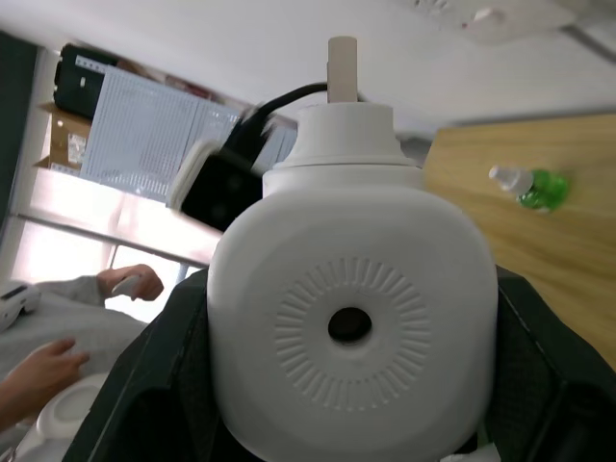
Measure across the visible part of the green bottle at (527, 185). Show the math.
Physical span ≈ 3.9 cm
Opposite edges: (522, 206), (531, 170)
Span in pixels = sqrt((531 - 522)^2 + (206 - 170)^2) = 37 px
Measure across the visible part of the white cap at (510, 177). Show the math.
Physical span ≈ 2.4 cm
Opposite edges: (509, 192), (512, 168)
Span in pixels = sqrt((512 - 509)^2 + (192 - 168)^2) = 24 px
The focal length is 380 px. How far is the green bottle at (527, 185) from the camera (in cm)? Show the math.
Depth = focal length * physical span / span in pixels = 380 * 3.9 / 37 = 40.1 cm
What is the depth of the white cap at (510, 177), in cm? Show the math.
Depth = focal length * physical span / span in pixels = 380 * 2.4 / 24 = 38.0 cm
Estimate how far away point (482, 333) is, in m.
0.072
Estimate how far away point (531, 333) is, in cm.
6.4
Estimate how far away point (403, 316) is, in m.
0.072
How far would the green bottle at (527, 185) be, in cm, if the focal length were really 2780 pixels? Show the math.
Depth = focal length * physical span / span in pixels = 2780 * 3.9 / 37 = 293.0 cm
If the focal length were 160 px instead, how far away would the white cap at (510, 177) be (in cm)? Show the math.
Depth = focal length * physical span / span in pixels = 160 * 2.4 / 24 = 16.0 cm
